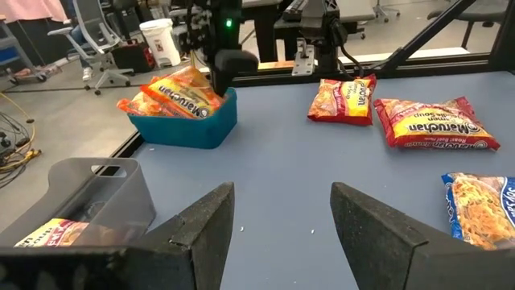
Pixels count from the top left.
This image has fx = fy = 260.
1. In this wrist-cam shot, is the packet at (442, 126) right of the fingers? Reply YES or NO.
YES.
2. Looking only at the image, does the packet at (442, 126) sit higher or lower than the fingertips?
Higher.
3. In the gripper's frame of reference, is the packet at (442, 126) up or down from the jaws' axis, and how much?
4.0 cm down.
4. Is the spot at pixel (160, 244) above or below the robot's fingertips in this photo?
Below.
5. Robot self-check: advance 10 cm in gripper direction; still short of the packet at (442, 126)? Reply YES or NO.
YES.
